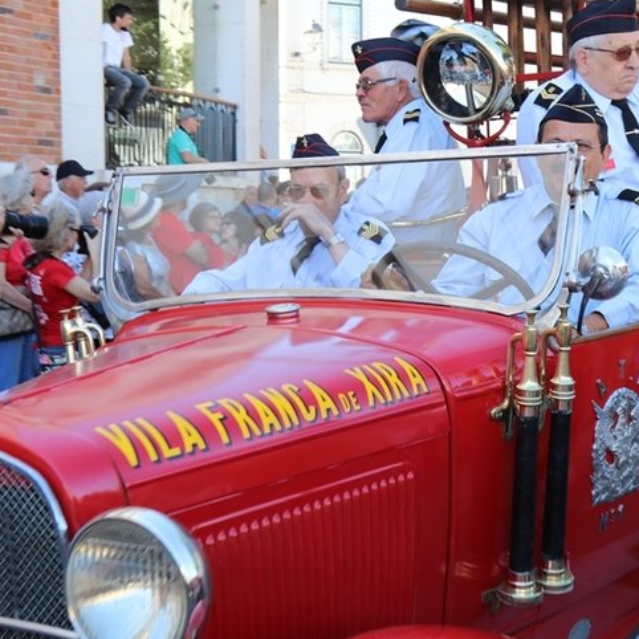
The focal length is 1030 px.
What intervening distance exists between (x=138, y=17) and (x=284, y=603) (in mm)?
11508

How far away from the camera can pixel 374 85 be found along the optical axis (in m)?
4.65

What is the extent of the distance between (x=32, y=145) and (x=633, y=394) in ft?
21.4

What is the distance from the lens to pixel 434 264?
2764mm

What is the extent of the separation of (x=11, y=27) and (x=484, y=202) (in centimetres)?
633

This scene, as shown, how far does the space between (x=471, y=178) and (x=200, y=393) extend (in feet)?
3.53

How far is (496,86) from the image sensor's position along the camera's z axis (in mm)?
4079

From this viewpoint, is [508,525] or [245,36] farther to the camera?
[245,36]

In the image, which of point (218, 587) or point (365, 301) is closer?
point (218, 587)

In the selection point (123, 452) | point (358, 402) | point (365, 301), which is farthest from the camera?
point (365, 301)

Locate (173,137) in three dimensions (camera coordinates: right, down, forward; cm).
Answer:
(-139, -173, 988)

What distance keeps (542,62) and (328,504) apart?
372 centimetres

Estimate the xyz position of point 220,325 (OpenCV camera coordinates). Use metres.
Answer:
(-0.25, 0.02, 2.67)

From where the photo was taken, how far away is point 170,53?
13.0 meters

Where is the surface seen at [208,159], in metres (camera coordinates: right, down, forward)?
(-1.25, -1.80, 11.74)

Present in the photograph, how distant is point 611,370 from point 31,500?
1.62m

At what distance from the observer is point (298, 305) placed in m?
2.72

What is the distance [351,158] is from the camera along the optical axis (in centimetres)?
295

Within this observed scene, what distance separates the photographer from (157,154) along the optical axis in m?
11.0

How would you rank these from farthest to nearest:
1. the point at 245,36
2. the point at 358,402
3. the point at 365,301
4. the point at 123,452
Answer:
1. the point at 245,36
2. the point at 365,301
3. the point at 358,402
4. the point at 123,452

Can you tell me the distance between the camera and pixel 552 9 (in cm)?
528

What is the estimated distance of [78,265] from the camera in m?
5.37
